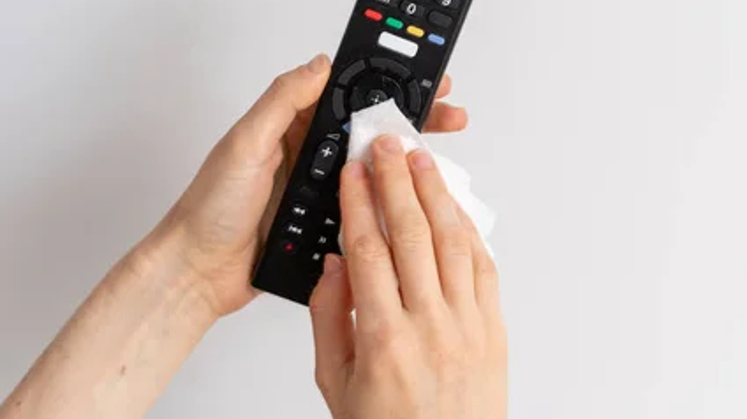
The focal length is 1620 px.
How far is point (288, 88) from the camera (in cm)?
65.3
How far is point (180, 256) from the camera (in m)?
0.68
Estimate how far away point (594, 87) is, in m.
0.72
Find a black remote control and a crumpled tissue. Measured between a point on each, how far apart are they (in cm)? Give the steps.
Black remote control: at (383, 64), depth ≈ 66.6 cm
Crumpled tissue: at (414, 141), depth ≈ 64.0 cm
Offset in the image plane ≈ 3.6 cm
Depth offset = 66.6 - 64.0 = 2.6 cm
Total distance = sqrt(offset in the image plane^2 + depth offset^2) = sqrt(3.6^2 + 2.6^2) = 4.4 cm
